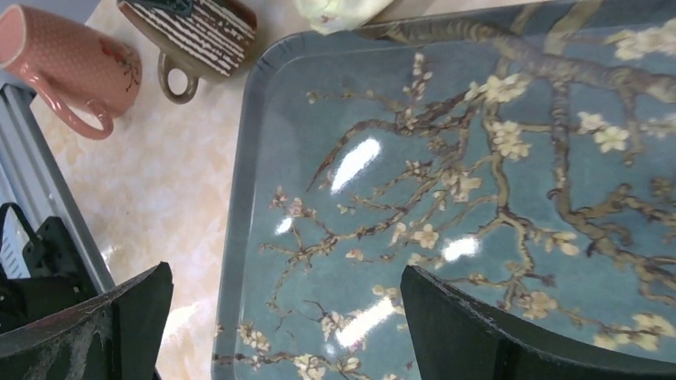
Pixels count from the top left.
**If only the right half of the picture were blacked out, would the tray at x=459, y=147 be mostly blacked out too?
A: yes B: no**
A: yes

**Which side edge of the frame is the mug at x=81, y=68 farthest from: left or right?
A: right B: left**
A: right

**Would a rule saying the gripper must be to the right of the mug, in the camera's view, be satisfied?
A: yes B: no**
A: yes

